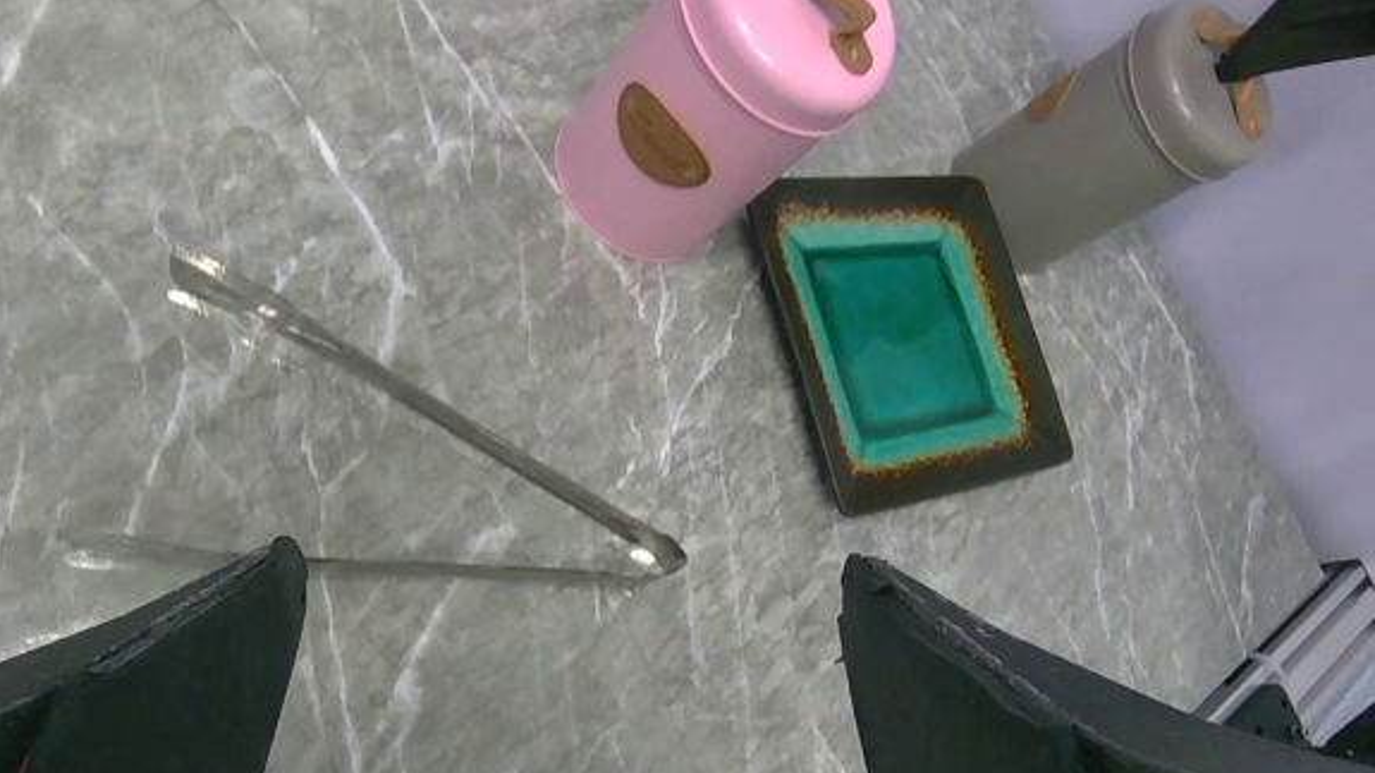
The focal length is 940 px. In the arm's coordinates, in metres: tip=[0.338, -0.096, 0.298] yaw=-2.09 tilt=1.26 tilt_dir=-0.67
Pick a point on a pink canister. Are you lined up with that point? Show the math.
Pink canister: pixel (766, 46)
Spot straight below the gripper: (304, 706)
Gap right in the picture ≈ 0.130 m
Gap up in the picture ≈ 0.260 m
Picture right, in the arm's axes = (cos(yaw), sin(yaw)) = (cos(-2.09), sin(-2.09)) = (-0.496, -0.868)
Picture up, in the arm's axes = (-sin(yaw), cos(yaw)) = (0.868, -0.496)
Move = gap right · picture right + gap up · picture up = 0.130 · (-0.496, -0.868) + 0.260 · (0.868, -0.496) = (0.161, -0.242) m
Goal = tip + move = (0.338, -0.096) + (0.161, -0.242) = (0.499, -0.338) m
Length of the move = √(0.161² + (-0.242)²) = 0.291 m
Lined up (within 0.02 m)? 0.291 ≥ 0.02, so no
